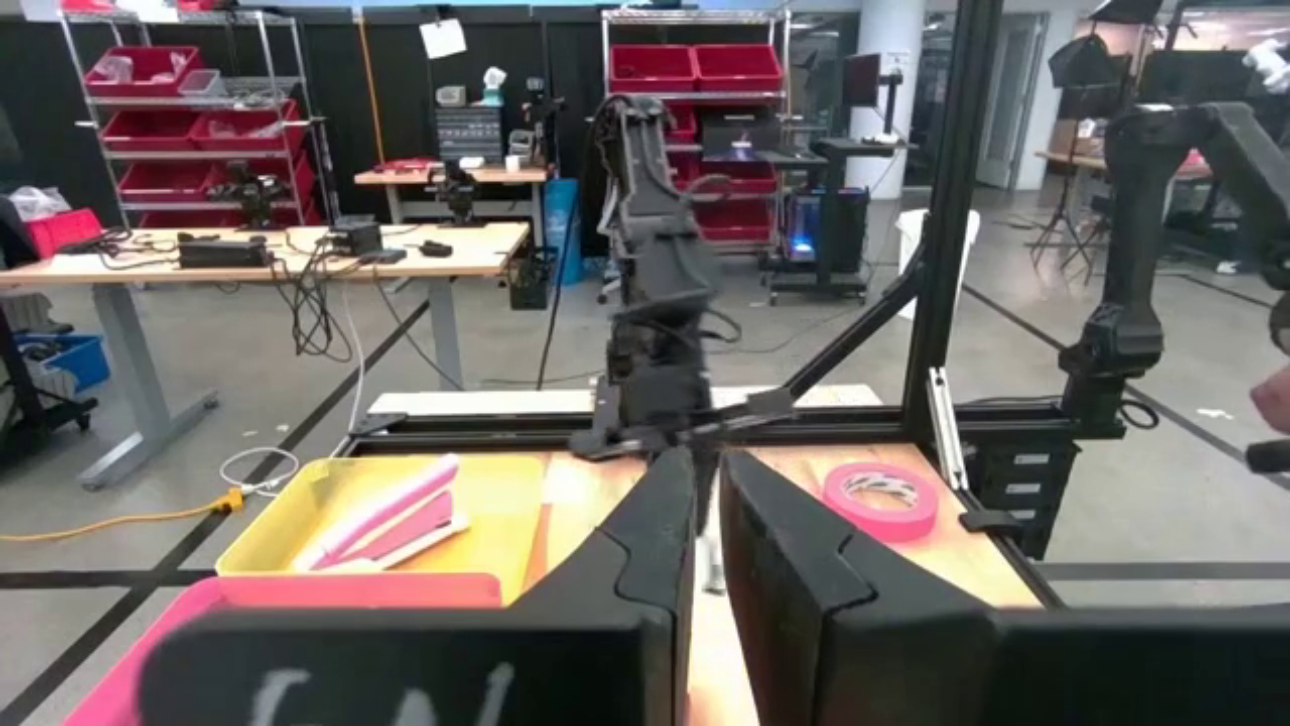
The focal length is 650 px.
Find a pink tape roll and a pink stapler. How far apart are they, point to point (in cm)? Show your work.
Pink tape roll: pixel (893, 525), depth ≈ 66.4 cm
Pink stapler: pixel (424, 495), depth ≈ 64.3 cm
Difference across the image ≈ 47.3 cm
Depth difference = 66.4 − 64.3 = 2.1 cm
Straight-line distance = √(difference across the image² + depth difference²) = √(47.3² + 2.1²) = 47.3 cm
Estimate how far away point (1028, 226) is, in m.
5.03
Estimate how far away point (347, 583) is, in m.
0.52
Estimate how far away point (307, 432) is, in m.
2.65
